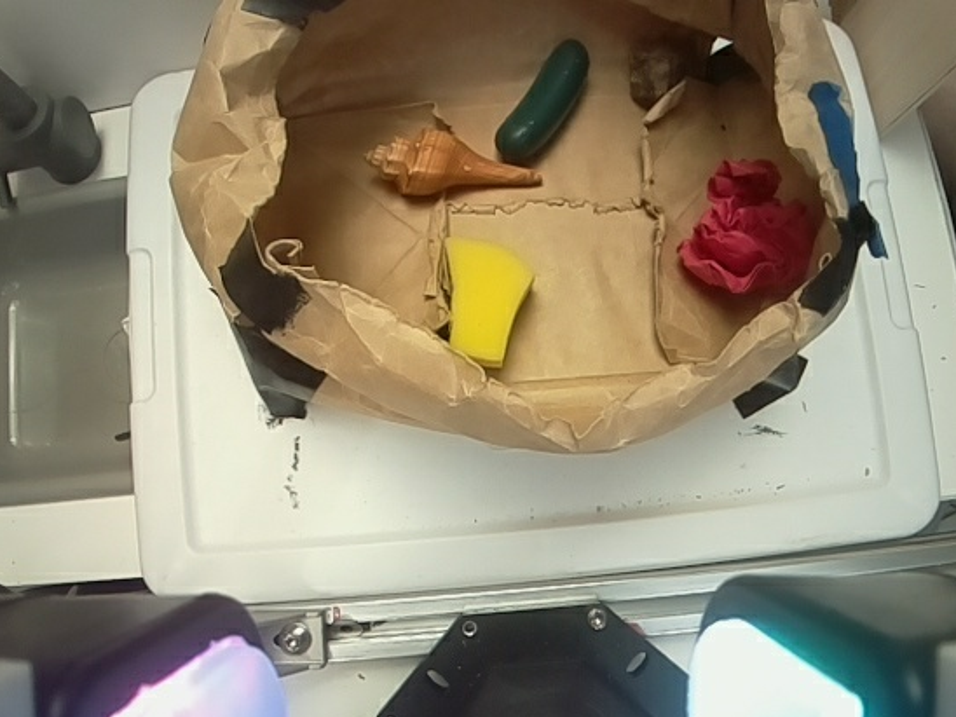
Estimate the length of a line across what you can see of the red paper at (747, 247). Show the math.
True size ≈ 5.8 cm
Edges: (727, 294), (780, 176)
Size in pixels = √((780 - 727)² + (294 - 176)²) = 129 px
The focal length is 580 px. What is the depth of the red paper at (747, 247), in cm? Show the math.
Distance = focal length × true size / size in pixels = 580 × 5.8 / 129 = 26.1 cm
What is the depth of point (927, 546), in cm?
26.9
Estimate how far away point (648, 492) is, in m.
0.280
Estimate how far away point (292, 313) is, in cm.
17.3
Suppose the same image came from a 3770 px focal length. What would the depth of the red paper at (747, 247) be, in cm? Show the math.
Distance = focal length × true size / size in pixels = 3770 × 5.8 / 129 = 169.5 cm
